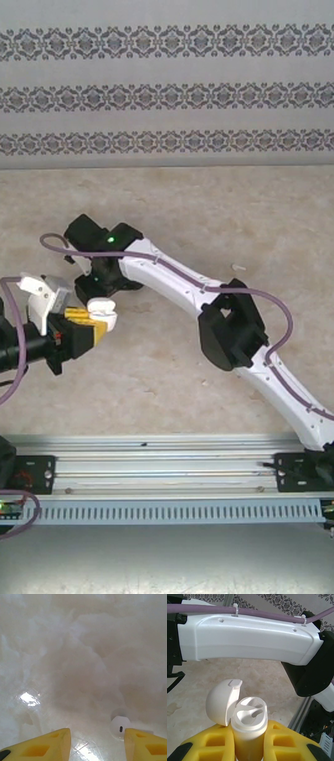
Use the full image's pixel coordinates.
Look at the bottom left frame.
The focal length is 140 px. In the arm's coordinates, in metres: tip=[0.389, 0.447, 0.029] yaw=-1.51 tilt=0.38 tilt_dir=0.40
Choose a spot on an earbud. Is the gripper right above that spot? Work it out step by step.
Earbud: at (120, 727)
Spot straight below the gripper: (100, 725)
Offset right in the picture ~ 0.015 m
Offset up in the picture ~ 0.000 m
Picture right, in the arm's axes = (cos(yaw), sin(yaw)) = (cos(-1.51), sin(-1.51)) = (0.061, -0.998)
Picture up, in the arm's axes = (-sin(yaw), cos(yaw)) = (0.998, 0.061)
Move = offset right * picture right + offset up * picture up = 0.015 * (0.061, -0.998) + 0.000 * (0.998, 0.061) = (0.001, -0.015) m
New position = tip + move = (0.389, 0.447) + (0.001, -0.015) = (0.390, 0.432) m
Distance to move = sqrt(0.001**2 + (-0.015)**2) = 0.015 m
Lined up (within 0.02 m)? 0.015 < 0.02, so yes
